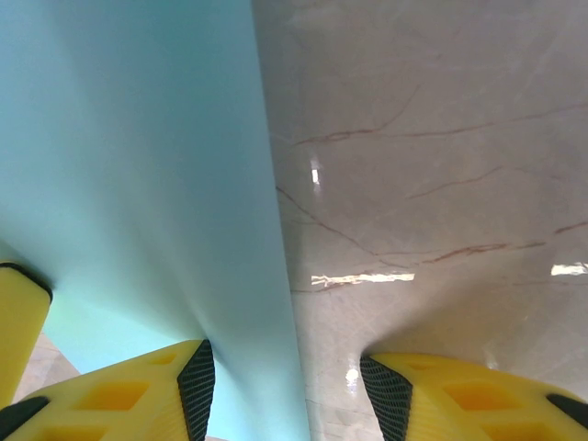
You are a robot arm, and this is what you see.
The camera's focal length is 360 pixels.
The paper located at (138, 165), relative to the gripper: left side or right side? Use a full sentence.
Relative to the end effector, the paper located at (138, 165) falls on the left.
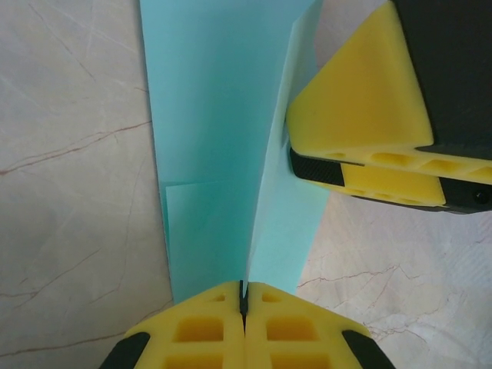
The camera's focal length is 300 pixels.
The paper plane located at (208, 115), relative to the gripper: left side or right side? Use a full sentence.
Relative to the end effector, the paper plane located at (208, 115) falls on the left.
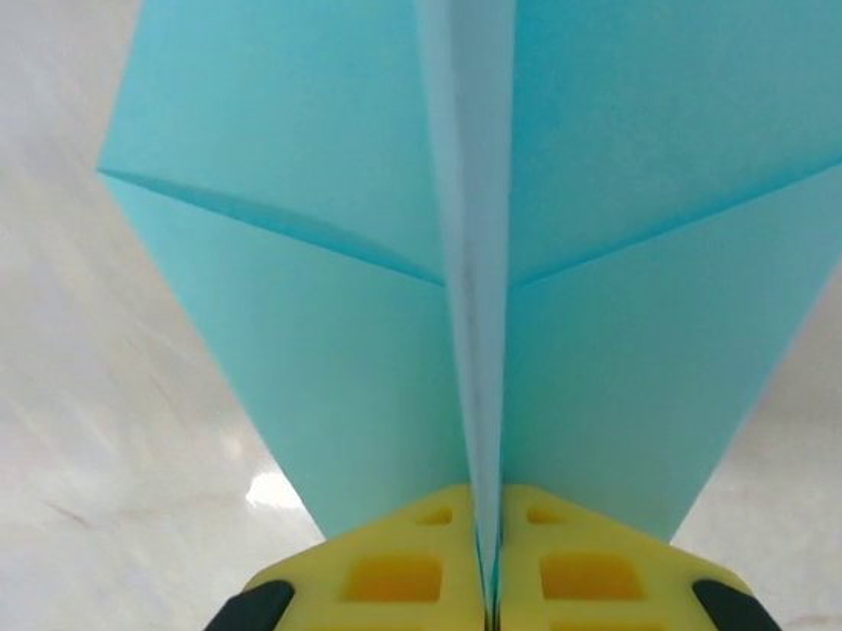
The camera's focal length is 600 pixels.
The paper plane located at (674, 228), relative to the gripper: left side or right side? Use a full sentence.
Relative to the end effector, the paper plane located at (674, 228) falls on the right.
